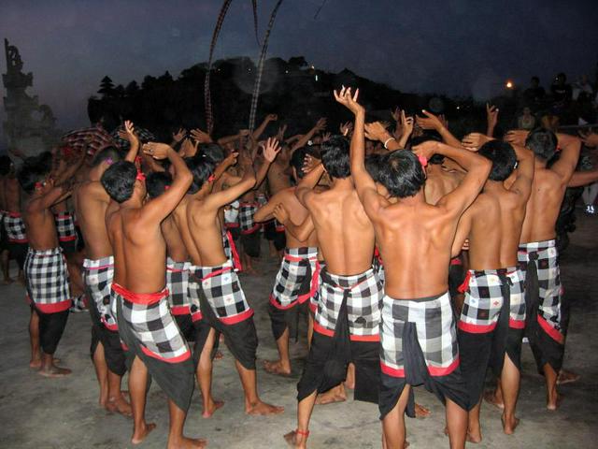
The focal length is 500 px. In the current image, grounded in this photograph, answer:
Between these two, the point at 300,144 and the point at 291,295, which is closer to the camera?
the point at 291,295

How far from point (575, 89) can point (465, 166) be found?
45.7 feet

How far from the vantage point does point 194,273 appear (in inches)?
161

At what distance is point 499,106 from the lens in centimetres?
1812

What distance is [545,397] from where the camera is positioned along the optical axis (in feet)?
13.9

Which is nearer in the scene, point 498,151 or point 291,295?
point 498,151

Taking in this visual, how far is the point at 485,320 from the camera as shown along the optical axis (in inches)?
141

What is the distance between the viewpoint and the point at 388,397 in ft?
10.4

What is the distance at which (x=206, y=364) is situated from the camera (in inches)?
167

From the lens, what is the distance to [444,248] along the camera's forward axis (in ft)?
10.1

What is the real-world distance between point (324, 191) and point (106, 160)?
7.20 feet

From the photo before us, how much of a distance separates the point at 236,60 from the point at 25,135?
13981mm

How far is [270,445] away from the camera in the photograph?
12.3ft

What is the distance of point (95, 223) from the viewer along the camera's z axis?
443 cm

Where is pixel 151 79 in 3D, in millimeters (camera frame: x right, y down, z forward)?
(-8950, -8836, 30172)

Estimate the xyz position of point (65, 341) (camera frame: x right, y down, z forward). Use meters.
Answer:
(-2.75, 1.38, 5.86)

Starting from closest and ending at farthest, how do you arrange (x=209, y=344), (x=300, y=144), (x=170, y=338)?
(x=170, y=338), (x=209, y=344), (x=300, y=144)

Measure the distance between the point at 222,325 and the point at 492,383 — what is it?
99.2 inches

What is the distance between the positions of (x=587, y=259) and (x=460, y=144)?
5.82 metres

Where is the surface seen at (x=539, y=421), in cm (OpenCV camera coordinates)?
(188, 154, 388)

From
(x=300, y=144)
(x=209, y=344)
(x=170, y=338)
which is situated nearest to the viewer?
(x=170, y=338)

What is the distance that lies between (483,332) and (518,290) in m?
0.41

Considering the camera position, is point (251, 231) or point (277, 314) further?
point (251, 231)
